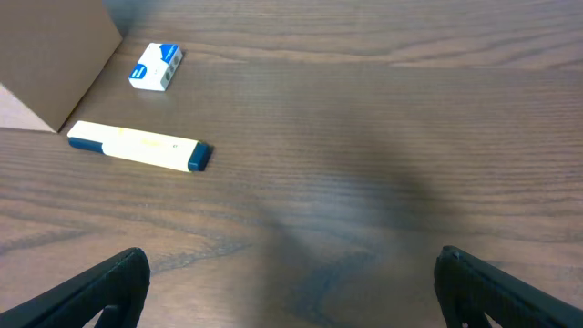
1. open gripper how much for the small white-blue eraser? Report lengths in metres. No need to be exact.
0.03m
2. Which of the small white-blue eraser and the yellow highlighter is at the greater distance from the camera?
the small white-blue eraser
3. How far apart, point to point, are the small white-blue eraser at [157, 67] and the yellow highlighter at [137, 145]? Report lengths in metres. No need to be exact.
0.09m
